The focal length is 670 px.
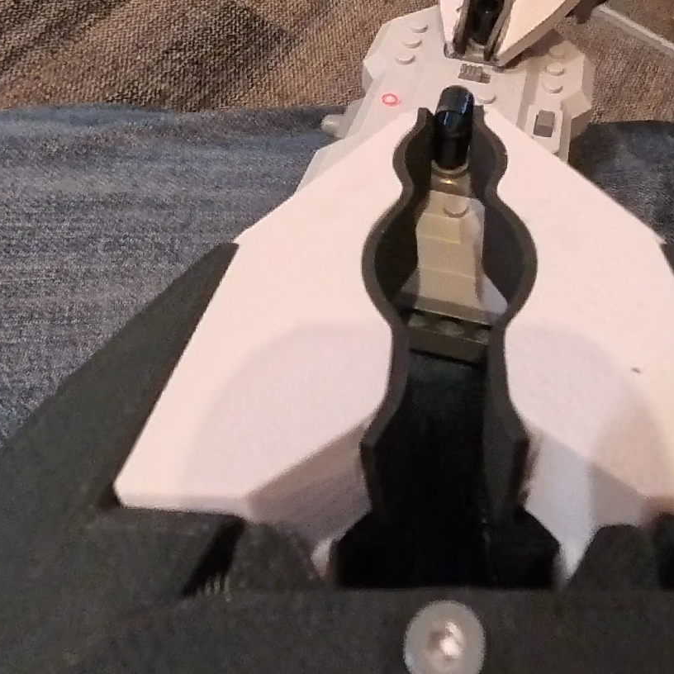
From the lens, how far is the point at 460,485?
0.143 m

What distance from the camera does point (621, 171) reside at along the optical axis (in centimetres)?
17.7

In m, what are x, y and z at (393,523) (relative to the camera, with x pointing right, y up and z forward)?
(0.013, -0.035, 0.143)

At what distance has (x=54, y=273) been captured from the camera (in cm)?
17.3

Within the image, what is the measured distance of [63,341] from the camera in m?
0.170

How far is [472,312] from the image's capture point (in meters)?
0.130

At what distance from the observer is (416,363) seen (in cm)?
15.1

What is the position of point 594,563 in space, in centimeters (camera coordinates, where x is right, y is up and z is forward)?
(2.3, -1.9, 6.0)

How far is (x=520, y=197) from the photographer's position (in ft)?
0.324

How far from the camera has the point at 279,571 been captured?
0.064 m

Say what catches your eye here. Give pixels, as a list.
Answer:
- grey brick-built model (474, 92)
